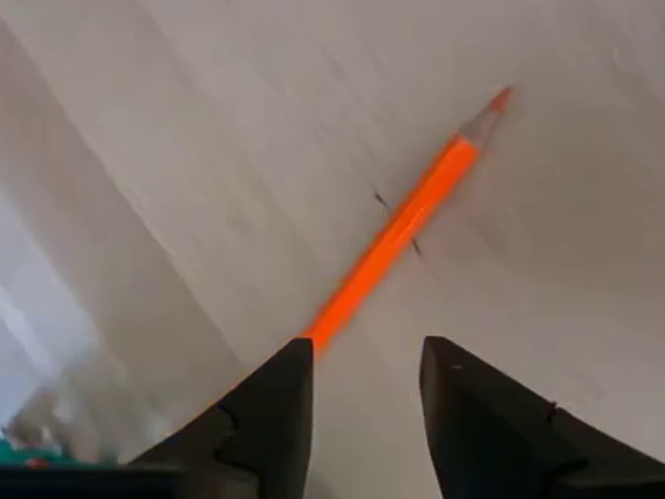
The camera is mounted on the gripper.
Prompt: Estimate the camera's range to pixel (78, 92).
(A) 18 centimeters
(B) 11 centimeters
Response: A

Prompt: Camera-wise, pixel (117, 444) or pixel (551, 93), which is closer?
(A) pixel (117, 444)
(B) pixel (551, 93)
Response: B

Prompt: Pixel (266, 310) vs pixel (354, 17): how much deeper into the scene is the first (centimetres)? Round it.
Response: 3 centimeters

Prompt: Find the difference in distance from the camera, pixel (163, 75) versus pixel (492, 107).
(A) 3 centimeters
(B) 2 centimeters
Response: A

Prompt: How far is pixel (492, 107) from pixel (354, 17)?
(A) 3 centimeters
(B) 1 centimeter
(C) 2 centimeters
(D) 4 centimeters
Response: D

Prompt: In three-dimensional space, how far apart are pixel (266, 310) and pixel (551, 93)?
(A) 2 centimeters
(B) 10 centimeters
(C) 5 centimeters
Response: B

